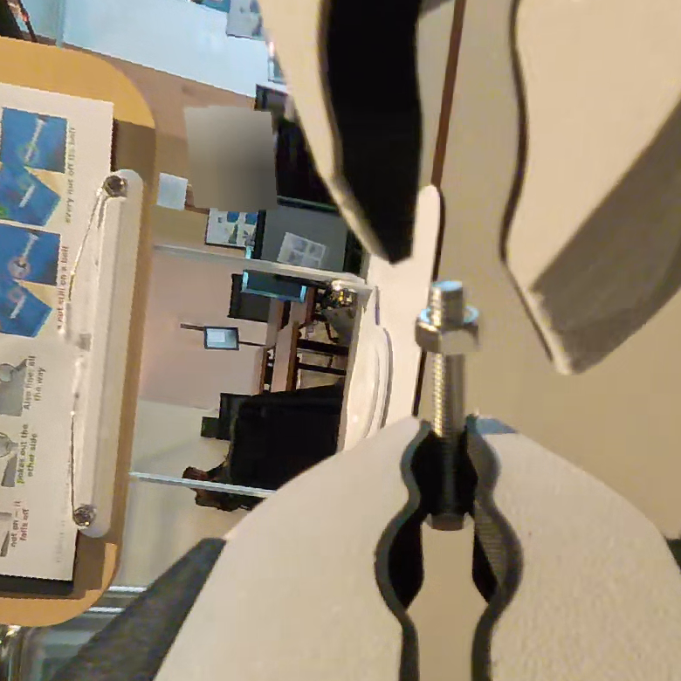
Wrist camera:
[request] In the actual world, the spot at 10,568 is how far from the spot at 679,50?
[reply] 46.7 cm
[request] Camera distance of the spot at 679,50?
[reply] 5.9 cm
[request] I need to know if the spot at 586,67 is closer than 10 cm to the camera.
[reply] yes
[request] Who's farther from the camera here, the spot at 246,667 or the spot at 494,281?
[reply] the spot at 494,281
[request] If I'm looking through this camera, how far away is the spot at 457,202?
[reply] 35.4 cm
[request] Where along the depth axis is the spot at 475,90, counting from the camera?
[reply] 35.6 cm
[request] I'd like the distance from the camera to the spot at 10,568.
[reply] 43.7 cm
